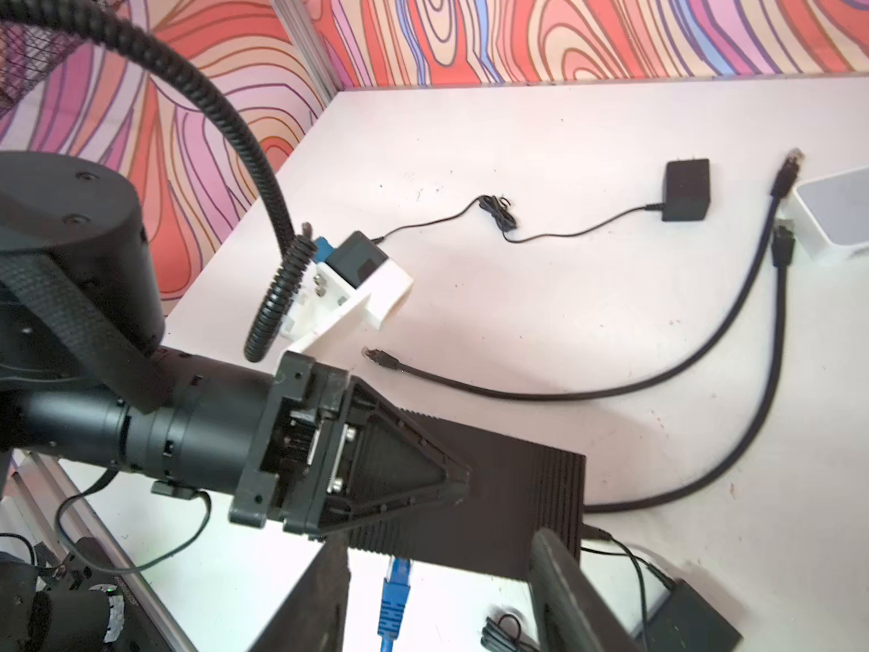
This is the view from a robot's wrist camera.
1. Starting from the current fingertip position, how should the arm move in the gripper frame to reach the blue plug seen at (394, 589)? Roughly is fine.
Left by 18 mm, down by 100 mm, forward by 52 mm.
